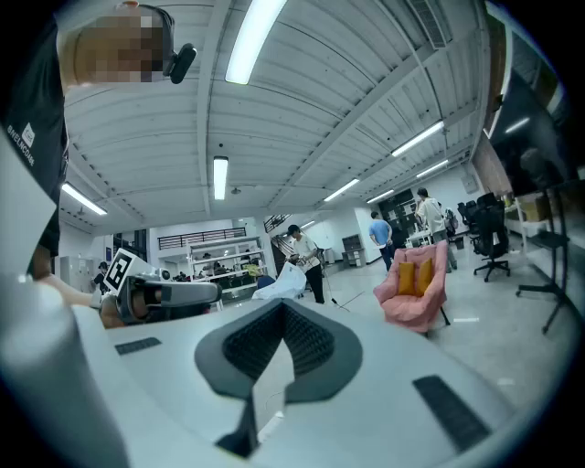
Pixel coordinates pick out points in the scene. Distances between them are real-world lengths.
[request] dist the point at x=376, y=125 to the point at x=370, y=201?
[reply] approximately 3.45 m
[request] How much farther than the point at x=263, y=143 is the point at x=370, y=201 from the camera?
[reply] approximately 2.84 m
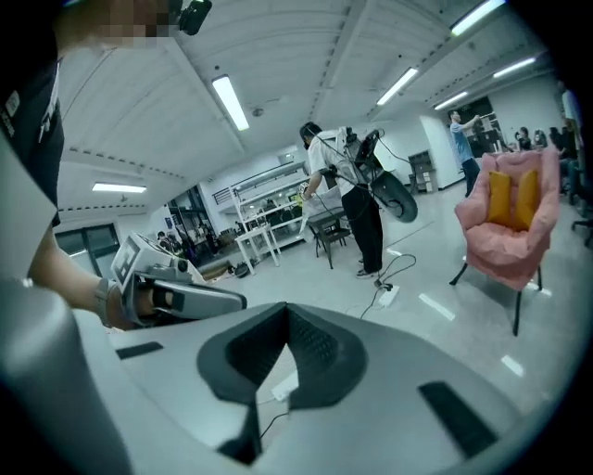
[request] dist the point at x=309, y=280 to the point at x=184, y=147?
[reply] approximately 3.24 m
